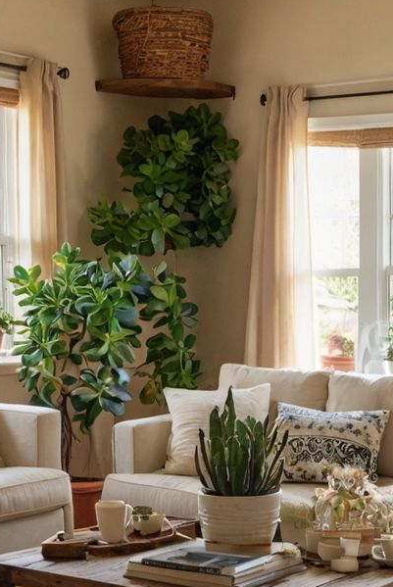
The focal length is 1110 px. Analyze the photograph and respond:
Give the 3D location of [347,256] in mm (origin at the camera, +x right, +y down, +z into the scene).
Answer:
(826, -204, 6056)

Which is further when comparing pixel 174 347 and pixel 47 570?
pixel 174 347

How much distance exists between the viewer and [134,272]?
5493mm

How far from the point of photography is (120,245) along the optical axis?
19.7 ft

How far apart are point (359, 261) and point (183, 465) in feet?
5.90

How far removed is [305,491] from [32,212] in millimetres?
2224

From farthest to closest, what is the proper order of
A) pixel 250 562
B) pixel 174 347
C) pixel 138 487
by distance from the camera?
pixel 174 347, pixel 138 487, pixel 250 562

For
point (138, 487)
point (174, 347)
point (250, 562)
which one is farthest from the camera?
point (174, 347)

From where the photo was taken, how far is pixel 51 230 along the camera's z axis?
19.2 feet

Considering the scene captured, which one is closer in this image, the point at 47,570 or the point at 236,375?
the point at 47,570

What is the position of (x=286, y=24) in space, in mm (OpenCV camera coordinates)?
(496, -1482, 6119)

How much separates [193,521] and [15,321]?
1.82 metres

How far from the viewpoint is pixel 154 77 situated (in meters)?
5.93

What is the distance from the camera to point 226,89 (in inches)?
244

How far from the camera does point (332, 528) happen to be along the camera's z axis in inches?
128

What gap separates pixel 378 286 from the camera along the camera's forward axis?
19.4 feet

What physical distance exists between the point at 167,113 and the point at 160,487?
2.89 meters

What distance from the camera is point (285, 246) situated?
237 inches

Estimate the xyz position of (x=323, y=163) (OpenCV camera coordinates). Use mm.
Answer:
(704, -720, 6127)

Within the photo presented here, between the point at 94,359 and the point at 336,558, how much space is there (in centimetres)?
246

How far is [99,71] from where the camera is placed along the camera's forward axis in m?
6.33

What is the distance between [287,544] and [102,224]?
2.98 meters

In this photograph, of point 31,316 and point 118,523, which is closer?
point 118,523
